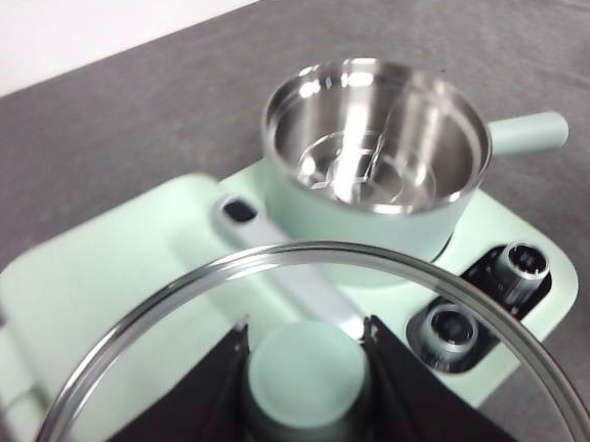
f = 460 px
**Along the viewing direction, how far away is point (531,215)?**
About 45.7cm

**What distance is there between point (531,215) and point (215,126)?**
About 34.5cm

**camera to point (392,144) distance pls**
About 38.9cm

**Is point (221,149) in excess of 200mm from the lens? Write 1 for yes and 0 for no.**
1

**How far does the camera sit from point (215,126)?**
About 52.6cm

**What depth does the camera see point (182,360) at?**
About 27.0cm

